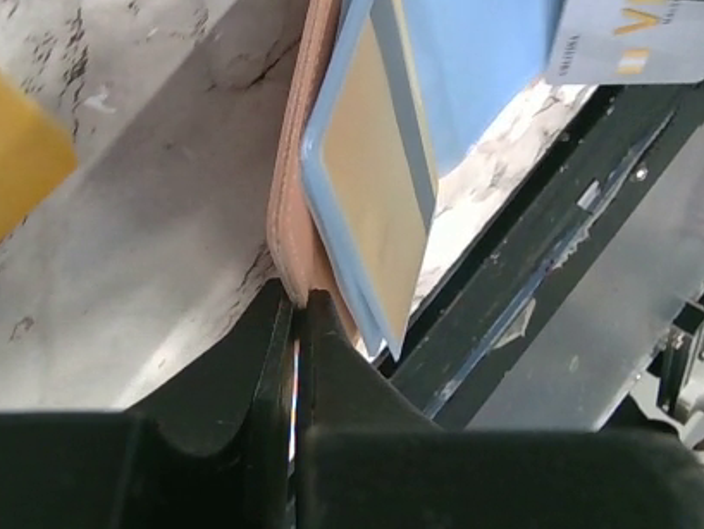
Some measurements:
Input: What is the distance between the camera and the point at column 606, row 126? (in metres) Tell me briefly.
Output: I'd say 0.325 metres.
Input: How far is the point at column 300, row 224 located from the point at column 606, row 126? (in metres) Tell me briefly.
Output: Best guess: 0.250 metres.
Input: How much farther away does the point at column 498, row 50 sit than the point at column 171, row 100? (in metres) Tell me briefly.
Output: The point at column 498, row 50 is farther by 0.058 metres.
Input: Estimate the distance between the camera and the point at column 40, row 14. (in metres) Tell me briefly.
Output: Approximately 0.108 metres.
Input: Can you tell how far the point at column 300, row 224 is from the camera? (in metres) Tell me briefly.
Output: Depth: 0.121 metres.
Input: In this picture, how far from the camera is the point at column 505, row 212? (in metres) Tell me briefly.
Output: That's 0.313 metres.
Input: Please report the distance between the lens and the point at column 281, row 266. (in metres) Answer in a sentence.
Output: The camera is 0.119 metres from the point at column 281, row 266.
